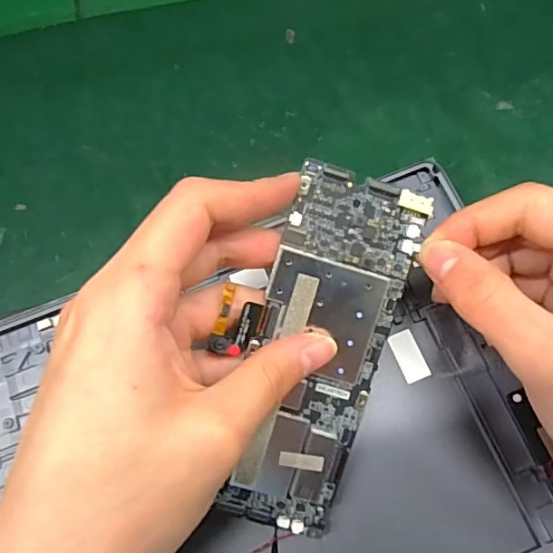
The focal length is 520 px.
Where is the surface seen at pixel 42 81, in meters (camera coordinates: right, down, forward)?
(-0.133, -0.111, 0.291)

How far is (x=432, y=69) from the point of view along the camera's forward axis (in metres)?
0.291

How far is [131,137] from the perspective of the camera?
27.9cm

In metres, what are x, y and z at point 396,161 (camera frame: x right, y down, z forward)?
(0.063, -0.060, 0.273)

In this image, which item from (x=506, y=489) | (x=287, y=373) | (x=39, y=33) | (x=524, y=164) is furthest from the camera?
(x=39, y=33)

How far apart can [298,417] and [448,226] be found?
0.082m

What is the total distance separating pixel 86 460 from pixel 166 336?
0.114 feet

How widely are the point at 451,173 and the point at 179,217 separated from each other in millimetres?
178

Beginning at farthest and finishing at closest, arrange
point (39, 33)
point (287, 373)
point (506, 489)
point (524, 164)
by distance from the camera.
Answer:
point (39, 33)
point (524, 164)
point (506, 489)
point (287, 373)

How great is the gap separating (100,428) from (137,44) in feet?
0.801

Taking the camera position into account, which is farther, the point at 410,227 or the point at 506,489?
the point at 506,489

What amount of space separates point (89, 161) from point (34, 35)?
0.298 ft

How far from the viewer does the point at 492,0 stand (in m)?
0.302

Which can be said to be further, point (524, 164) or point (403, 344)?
point (524, 164)

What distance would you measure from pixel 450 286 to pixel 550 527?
0.104 meters

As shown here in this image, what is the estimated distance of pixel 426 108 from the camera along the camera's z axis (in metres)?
0.284

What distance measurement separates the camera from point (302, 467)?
0.181 m

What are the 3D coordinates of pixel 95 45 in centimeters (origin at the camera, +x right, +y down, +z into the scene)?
(-10.4, -13.3, 29.6)

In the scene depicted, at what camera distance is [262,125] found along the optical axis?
0.282 meters

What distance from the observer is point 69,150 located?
27.8 centimetres

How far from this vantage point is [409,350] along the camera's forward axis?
21.6cm

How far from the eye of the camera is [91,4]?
0.315 meters

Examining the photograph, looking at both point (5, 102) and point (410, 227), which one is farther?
point (5, 102)
